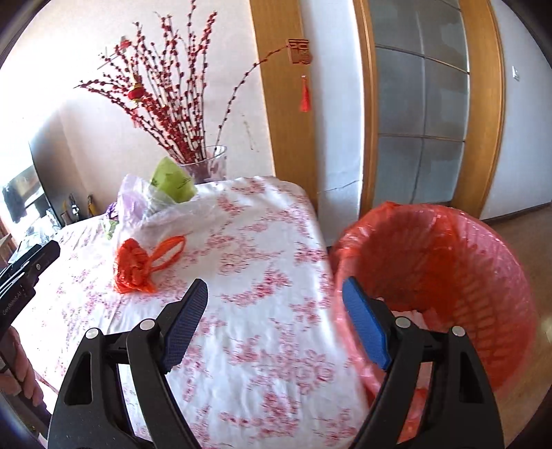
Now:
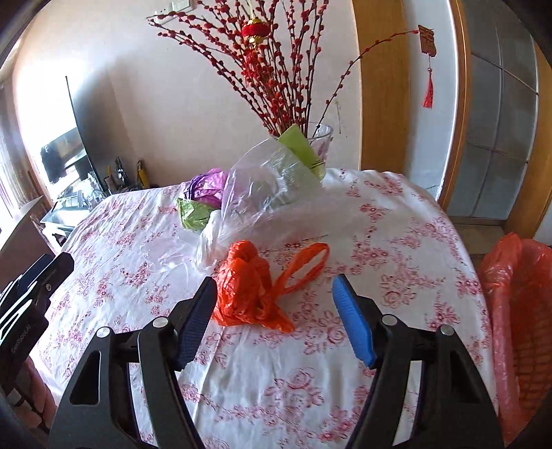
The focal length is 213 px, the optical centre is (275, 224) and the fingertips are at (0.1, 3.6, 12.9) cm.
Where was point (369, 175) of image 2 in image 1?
[237, 182]
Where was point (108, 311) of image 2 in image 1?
[63, 302]
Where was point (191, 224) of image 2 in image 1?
[110, 236]
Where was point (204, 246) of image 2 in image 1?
[113, 248]
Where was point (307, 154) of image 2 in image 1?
[178, 176]
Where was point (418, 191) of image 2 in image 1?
[280, 186]
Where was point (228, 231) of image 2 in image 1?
[125, 236]
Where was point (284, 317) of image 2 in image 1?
[151, 285]
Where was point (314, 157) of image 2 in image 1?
[184, 177]
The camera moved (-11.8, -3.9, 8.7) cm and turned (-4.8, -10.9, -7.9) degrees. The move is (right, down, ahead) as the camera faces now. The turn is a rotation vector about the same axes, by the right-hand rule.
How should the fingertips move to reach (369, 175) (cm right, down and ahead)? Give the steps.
Same point in image 1: (237, 182)
Lens distortion: too large to triangulate
Depth: about 27.7 cm
Right of the camera: about 13.4 cm
Down from the camera: about -6.9 cm
Offset = (right, down, depth) - fingertips = (13.4, -6.9, 27.7) - (0.1, 3.6, 12.9) = (13.3, -10.5, 14.8) cm
If I closed now, would that point be between the fingertips? no
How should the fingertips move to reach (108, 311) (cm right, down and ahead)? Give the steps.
Same point in image 1: (63, 302)
Lens distortion: large, but it has little effect on this depth
With the camera's turn undone = (63, 302) rotated by (4.8, 10.9, 7.9) degrees = (129, 250)
Shift in y = 250 - 311 = -61 px
Pixels from centre = 250 - 224 = 26 px
Depth = (focal length * move down - pixels from centre * move ahead) / shift = (213 * (-3.9) - 26 * 8.7) / (-61) = (-830.7 - 226.2) / (-61) = -1056.9 / (-61) = 17.3 cm
Right of the camera: about -19.1 cm
Down from the camera: about 10.0 cm
Offset = (right, down, depth) - fingertips = (-19.1, 10.0, 17.3) - (0.1, 3.6, 12.9) = (-19.2, 6.4, 4.4) cm
If I closed now, would that point be between the fingertips? no
